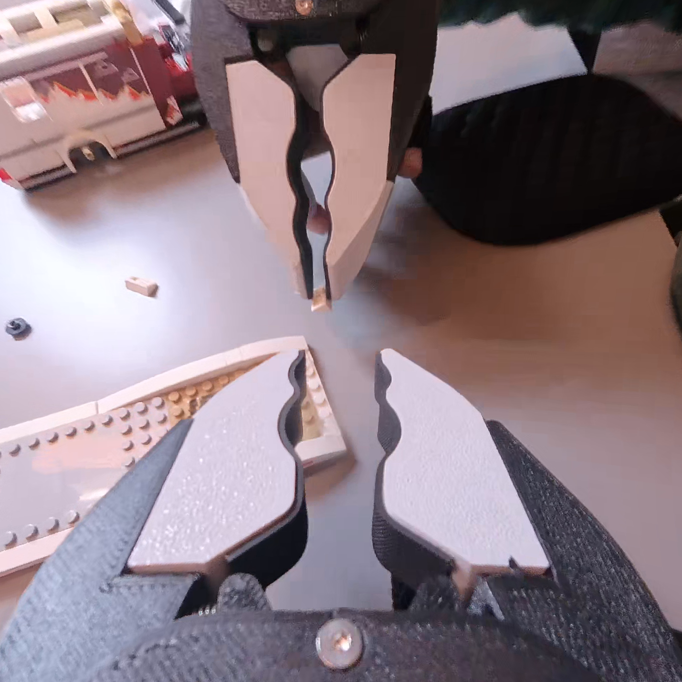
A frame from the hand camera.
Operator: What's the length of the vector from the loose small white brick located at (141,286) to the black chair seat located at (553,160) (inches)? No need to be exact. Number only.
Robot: 10
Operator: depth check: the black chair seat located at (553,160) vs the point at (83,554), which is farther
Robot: black chair seat located at (553,160)
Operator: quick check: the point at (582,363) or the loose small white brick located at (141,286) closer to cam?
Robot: point at (582,363)
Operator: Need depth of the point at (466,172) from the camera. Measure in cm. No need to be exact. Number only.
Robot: 25
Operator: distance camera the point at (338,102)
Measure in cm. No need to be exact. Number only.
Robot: 16
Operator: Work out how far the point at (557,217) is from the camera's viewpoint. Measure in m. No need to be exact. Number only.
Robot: 0.23
